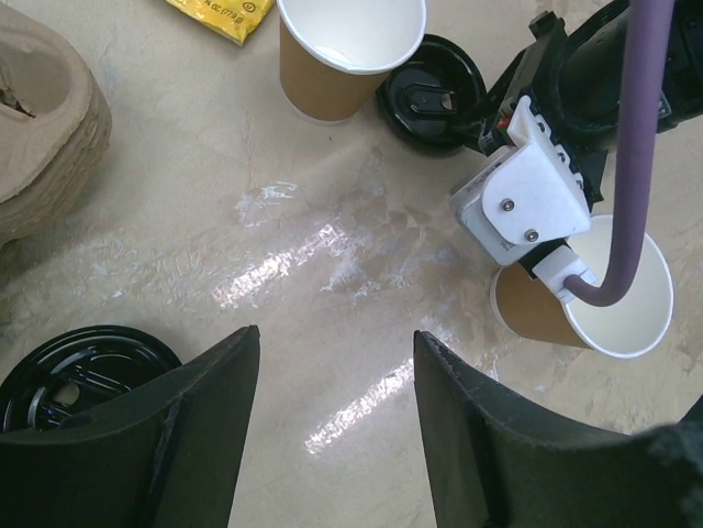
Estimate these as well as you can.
Tell me how much farther the gripper must advance to line up with the yellow chip bag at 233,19.
[A] 0.055 m
[B] 0.247 m
[C] 0.117 m
[D] 0.026 m
=> B
Does the black lid at 423,98 appear on the left or right relative to the tool tip?
[A] right
[B] left
=> A
How far is the black lid at 423,98 in front of your fingers, counting only the direction they point?
[A] 0.159 m
[B] 0.239 m
[C] 0.536 m
[D] 0.358 m
=> B
Should the hand be moved left or right to match up with the yellow chip bag?
[A] right
[B] left
=> B
0.016 m forward along the gripper axis — would that still leave it short of the round lid at 86,367?
[A] No
[B] Yes
=> B
Does the round lid at 86,367 appear on the left or right relative to the tool tip?
[A] right
[B] left
=> B
The paper cup at 341,44: nearer than 0.4 m to the end effector's fingertips?
[A] Yes
[B] No
=> A
